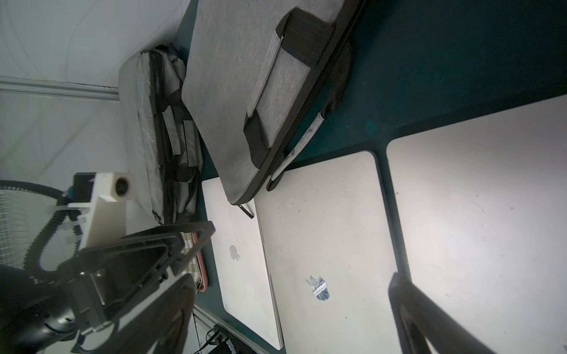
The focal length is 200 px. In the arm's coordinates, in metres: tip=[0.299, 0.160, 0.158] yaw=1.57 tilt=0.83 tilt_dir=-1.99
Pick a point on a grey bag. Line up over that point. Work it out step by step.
Grey bag: pixel (268, 49)
Going straight down, the gripper lands at: (392, 212)
Error right in the image: about -0.139 m
Error up in the image: about 0.165 m
Image right, in the arm's axes = (cos(yaw), sin(yaw)) = (cos(1.57), sin(1.57)) = (0.001, 1.000)
Image up, in the arm's axes = (-sin(yaw), cos(yaw)) = (-1.000, 0.001)
Move = error right * image right + error up * image up = -0.139 * (0.001, 1.000) + 0.165 * (-1.000, 0.001) = (-0.165, -0.139) m
Target = tip + move = (0.299, 0.160) + (-0.165, -0.139) = (0.134, 0.021) m
Distance to move = sqrt((-0.165)^2 + (-0.139)^2) = 0.216 m
Lined up to begin with (within 0.02 m)? 0.216 >= 0.02, so no
